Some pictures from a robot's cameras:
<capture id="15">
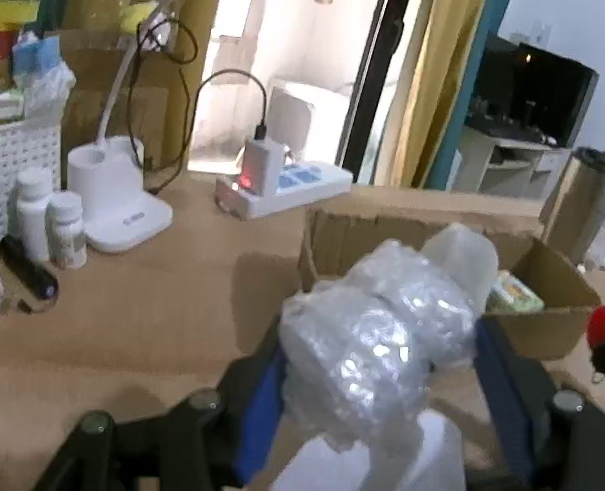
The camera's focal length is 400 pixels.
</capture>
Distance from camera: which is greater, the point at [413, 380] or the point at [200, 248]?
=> Of the point at [413, 380] and the point at [200, 248], the one with the larger depth is the point at [200, 248].
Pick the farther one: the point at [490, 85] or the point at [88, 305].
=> Between the point at [490, 85] and the point at [88, 305], the more distant from the lens is the point at [490, 85].
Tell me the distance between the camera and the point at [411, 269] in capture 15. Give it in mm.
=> The point at [411, 269] in capture 15 sits 118 millimetres from the camera.
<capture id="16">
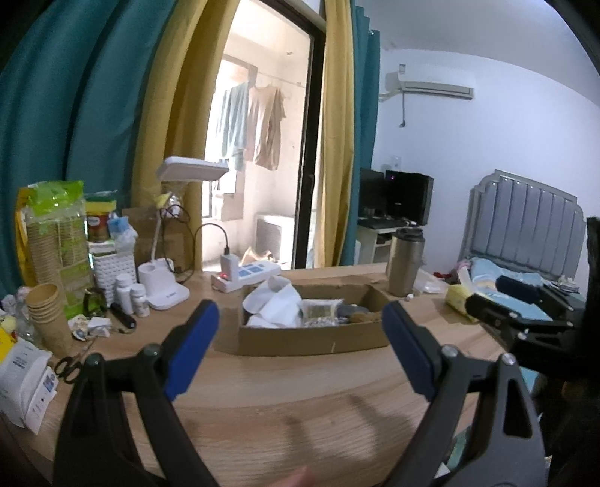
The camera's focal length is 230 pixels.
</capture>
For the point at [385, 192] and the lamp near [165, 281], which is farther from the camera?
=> Ranking the point at [385, 192] and the lamp near [165, 281] by depth, the farther comes out as the point at [385, 192].
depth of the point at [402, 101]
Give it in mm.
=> The point at [402, 101] is at a depth of 1911 millimetres.
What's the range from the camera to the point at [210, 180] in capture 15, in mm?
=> The point at [210, 180] in capture 15 appears at a camera distance of 510 millimetres.
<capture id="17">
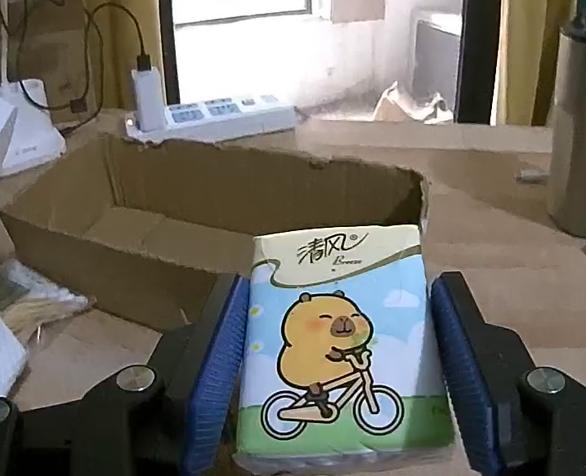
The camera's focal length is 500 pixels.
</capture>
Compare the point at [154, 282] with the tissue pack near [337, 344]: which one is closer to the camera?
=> Depth-wise, of the point at [154, 282] and the tissue pack near [337, 344], the nearer is the tissue pack near [337, 344].
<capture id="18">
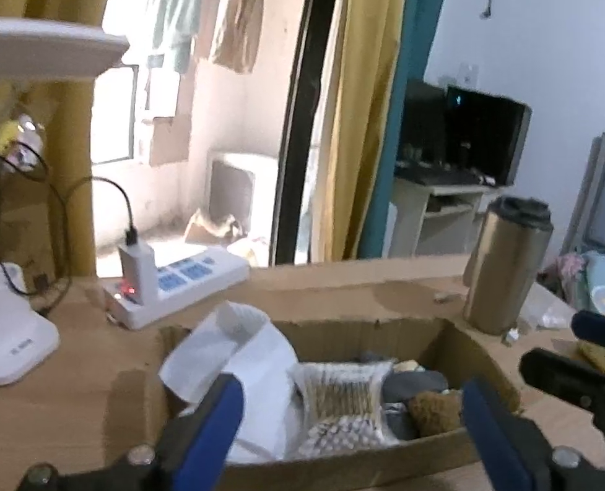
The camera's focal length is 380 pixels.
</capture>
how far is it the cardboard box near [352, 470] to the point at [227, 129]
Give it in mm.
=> As the crow flies, the cardboard box near [352, 470] to the point at [227, 129] is 2494 millimetres.
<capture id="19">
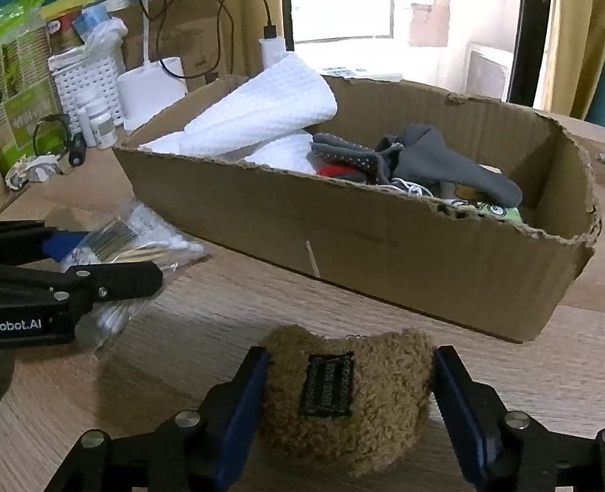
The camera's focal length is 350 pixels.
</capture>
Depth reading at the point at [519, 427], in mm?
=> From the viewpoint of this photo, the point at [519, 427] is 62 millimetres away.
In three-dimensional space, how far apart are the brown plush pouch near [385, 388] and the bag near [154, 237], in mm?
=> The straight-line distance between the brown plush pouch near [385, 388] and the bag near [154, 237] is 145 millimetres.
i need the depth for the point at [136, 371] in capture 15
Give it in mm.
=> The depth of the point at [136, 371] in capture 15 is 244 millimetres.
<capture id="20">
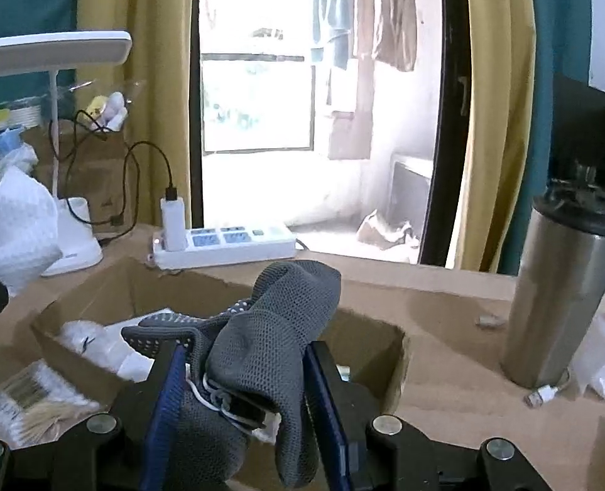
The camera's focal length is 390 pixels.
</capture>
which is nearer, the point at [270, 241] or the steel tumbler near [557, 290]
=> In the depth comparison of the point at [270, 241] and the steel tumbler near [557, 290], the closer one is the steel tumbler near [557, 290].
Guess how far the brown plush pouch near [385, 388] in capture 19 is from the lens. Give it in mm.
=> The distance between the camera and the brown plush pouch near [385, 388] in capture 19 comes out to 99 millimetres.
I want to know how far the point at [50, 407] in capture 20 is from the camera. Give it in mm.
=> Measured from the camera, the point at [50, 407] in capture 20 is 210 millimetres away.
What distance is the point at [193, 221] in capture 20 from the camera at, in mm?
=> Along the camera's viewing axis, the point at [193, 221] in capture 20 is 833 millimetres out.
